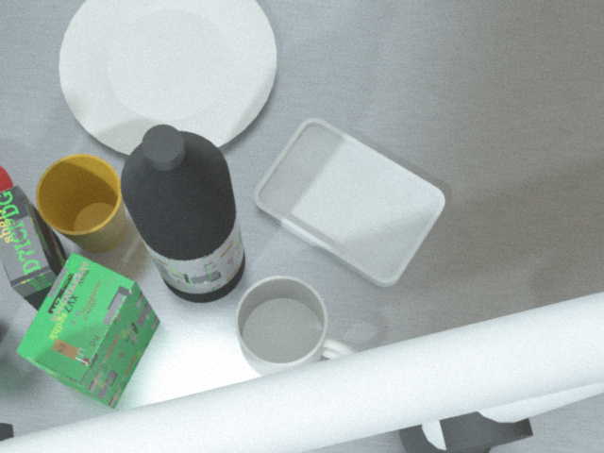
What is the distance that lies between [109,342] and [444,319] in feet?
1.121

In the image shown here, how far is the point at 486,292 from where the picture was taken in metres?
1.013

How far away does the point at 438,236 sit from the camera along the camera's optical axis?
1.031 m

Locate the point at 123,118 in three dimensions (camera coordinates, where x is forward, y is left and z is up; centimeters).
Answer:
(106.2, 18.9, 11.4)

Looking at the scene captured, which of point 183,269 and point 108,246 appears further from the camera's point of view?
point 108,246

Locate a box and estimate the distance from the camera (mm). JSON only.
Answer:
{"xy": [28, 247], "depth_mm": 858}

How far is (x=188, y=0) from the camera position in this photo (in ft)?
3.632

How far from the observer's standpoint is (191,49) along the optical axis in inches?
43.01

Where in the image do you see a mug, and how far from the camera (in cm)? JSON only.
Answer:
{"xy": [284, 326], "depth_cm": 99.8}

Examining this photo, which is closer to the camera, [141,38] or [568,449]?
[568,449]

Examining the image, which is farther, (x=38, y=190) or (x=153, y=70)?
(x=153, y=70)

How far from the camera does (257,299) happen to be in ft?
3.208

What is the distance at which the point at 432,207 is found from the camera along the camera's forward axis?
3.405ft

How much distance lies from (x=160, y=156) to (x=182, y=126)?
342 mm

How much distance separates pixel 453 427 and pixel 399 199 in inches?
13.09

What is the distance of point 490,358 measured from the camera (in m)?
0.598

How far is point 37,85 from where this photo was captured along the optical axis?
1084 mm

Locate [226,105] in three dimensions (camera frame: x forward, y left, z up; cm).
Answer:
(106.7, 8.1, 12.9)

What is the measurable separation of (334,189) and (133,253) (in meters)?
0.217
